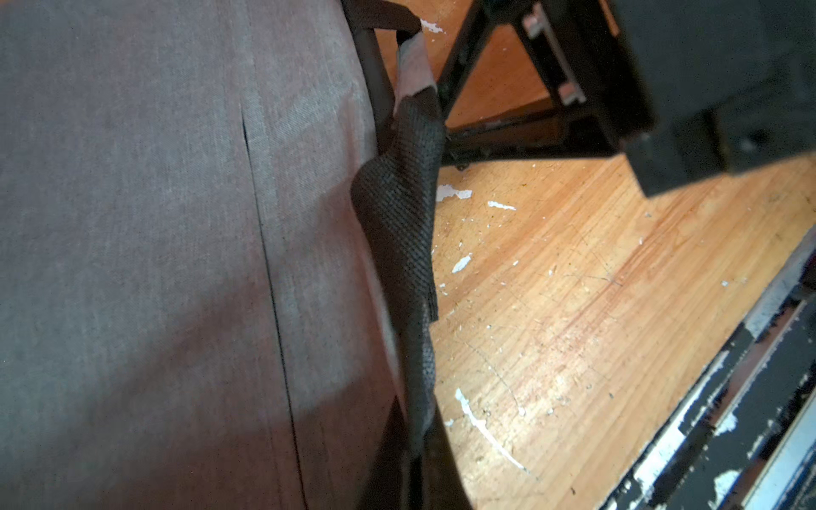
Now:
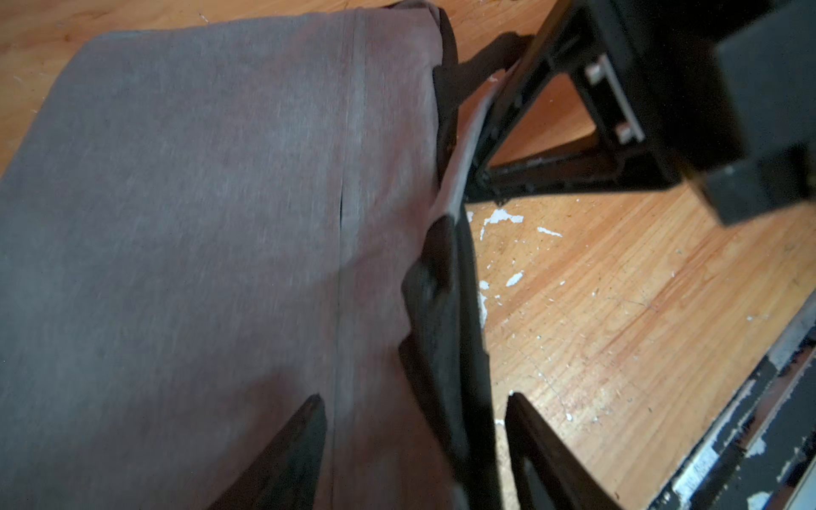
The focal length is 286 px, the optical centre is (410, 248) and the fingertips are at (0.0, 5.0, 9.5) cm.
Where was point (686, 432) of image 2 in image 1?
[650, 415]
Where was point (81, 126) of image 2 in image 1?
out of view
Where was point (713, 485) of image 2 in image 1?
[678, 468]
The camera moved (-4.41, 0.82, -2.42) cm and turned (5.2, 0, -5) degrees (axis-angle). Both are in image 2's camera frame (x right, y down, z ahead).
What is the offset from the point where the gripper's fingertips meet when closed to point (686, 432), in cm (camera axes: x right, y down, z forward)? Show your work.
In image 1: (650, 415)
Lens distortion: small
Without the rotation = (650, 415) rotated by (-5.2, 0, 5) degrees = (648, 474)
Shift in y = 474 − 432 = 42 px
Pixels from centre = 474 − 248 = 226 px
Depth = (focal length × move down − pixels from centre × move ahead) ÷ shift = (286 × 0.82 − 226 × (-2.42)) ÷ 42 = (234.52 − (-546.92)) ÷ 42 = 781.44 ÷ 42 = 18.6 cm
Right of the camera ≈ 18.0 cm
Down from the camera ≈ 11.3 cm
Offset = (right, down, depth) − fingertips = (18.0, 11.3, 18.6) − (0.0, 5.0, 9.5) = (18.0, 6.3, 9.1) cm
Is that point where the fingertips would close? no
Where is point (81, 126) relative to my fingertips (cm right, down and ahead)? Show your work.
In image 1: out of view, so can't triangulate
Depth ≈ 17.7 cm
Right of the camera ≈ -20.5 cm
Down from the camera ≈ -7.1 cm
Offset = (right, down, depth) − fingertips = (-20.5, -7.1, 17.7) − (0.0, 5.0, 9.5) = (-20.5, -12.1, 8.2) cm
Is that point where the fingertips would close? no
